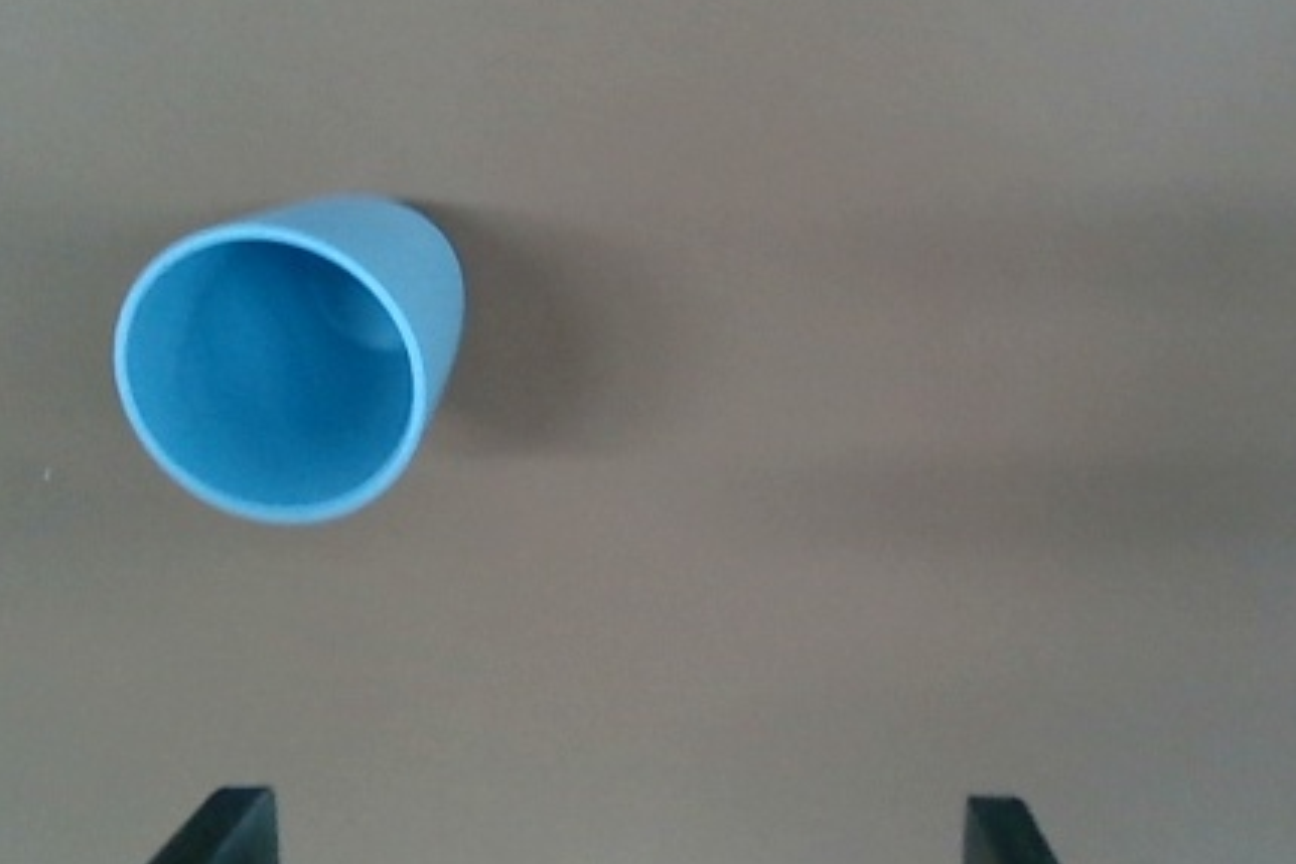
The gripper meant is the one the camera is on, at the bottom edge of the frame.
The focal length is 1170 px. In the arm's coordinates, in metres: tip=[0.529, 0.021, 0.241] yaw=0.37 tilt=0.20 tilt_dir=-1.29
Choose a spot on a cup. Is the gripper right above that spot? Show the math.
Cup: at (288, 339)
Going straight down, the gripper lands at: (681, 349)
Error right in the image ~ -0.126 m
Error up in the image ~ 0.010 m
Image right, in the arm's axes = (cos(yaw), sin(yaw)) = (cos(0.37), sin(0.37)) = (0.932, 0.362)
Image up, in the arm's axes = (-sin(yaw), cos(yaw)) = (-0.362, 0.932)
Move = error right * image right + error up * image up = -0.126 * (0.932, 0.362) + 0.010 * (-0.362, 0.932) = (-0.121, -0.036) m
Target = tip + move = (0.529, 0.021) + (-0.121, -0.036) = (0.408, -0.015) m
Distance to move = sqrt((-0.121)**2 + (-0.036)**2) = 0.126 m
Lined up (within 0.02 m)? 0.126 >= 0.02, so no
